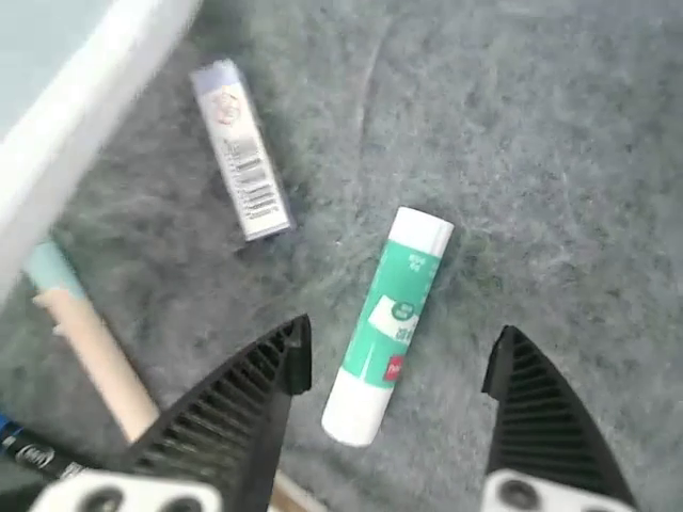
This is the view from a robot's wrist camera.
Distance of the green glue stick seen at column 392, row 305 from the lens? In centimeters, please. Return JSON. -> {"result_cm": 17.5}
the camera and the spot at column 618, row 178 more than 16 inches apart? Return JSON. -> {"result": false}
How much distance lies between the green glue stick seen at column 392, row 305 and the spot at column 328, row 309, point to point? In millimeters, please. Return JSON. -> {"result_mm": 26}
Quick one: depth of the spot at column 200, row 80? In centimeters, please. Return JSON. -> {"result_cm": 17.8}
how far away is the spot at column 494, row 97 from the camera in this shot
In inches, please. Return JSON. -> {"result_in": 7.4}
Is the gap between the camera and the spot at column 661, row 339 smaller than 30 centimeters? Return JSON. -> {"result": true}
